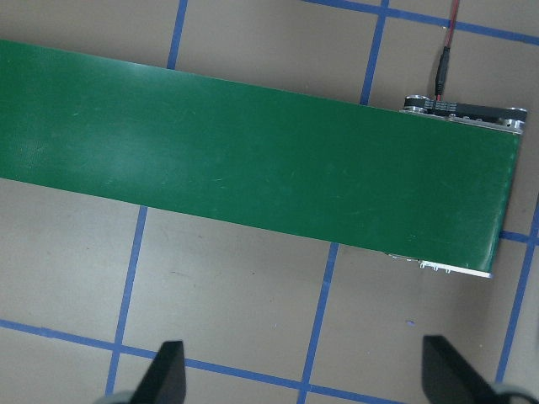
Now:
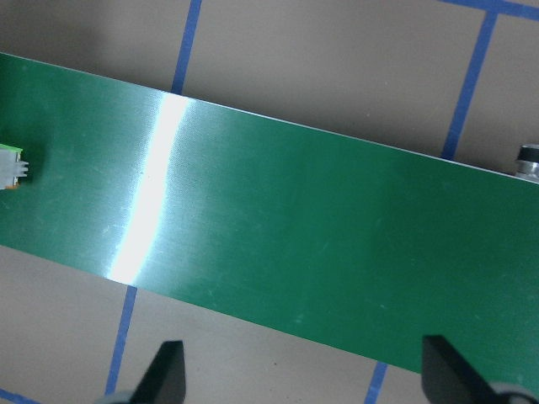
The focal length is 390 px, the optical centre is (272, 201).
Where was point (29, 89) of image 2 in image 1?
[67, 71]
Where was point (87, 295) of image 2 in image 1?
[103, 235]
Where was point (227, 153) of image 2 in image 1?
[214, 108]
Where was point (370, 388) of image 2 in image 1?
[324, 283]
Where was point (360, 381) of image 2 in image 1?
[316, 279]
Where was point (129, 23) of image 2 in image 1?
[131, 28]
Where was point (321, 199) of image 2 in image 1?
[279, 135]
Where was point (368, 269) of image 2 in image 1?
[313, 179]
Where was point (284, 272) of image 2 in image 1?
[257, 187]
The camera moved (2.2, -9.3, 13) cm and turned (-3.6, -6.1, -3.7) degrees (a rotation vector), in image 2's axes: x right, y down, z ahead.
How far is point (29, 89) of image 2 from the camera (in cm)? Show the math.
In image 1: (67, 71)
Lens distortion: small
Corrected for the turn = (67, 71) rotated by (3.6, 6.1, 3.7) degrees = (122, 39)
Shift in x = 122 - 29 = 93 px
Pixels from centre = 122 - 272 = -150 px
Depth = (focal length · move right - pixels from centre · move ahead) / shift = (390 · 2.2 - (-150) · 13) / 93 = (858 - (-1950)) / 93 = 2808 / 93 = 30.2 cm
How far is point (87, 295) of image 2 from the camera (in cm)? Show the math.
In image 1: (103, 235)
Lens distortion: small
Corrected for the turn = (103, 235) rotated by (3.6, 6.1, 3.7) degrees = (150, 200)
Shift in y = 200 - 295 = -95 px
Pixels from centre = 200 - 201 = -1 px
Depth = (focal length · move down - pixels from centre · move ahead) / shift = (390 · (-9.3) - (-1) · 13) / (-95) = (-3627 - (-13)) / (-95) = -3614 / (-95) = 38.0 cm
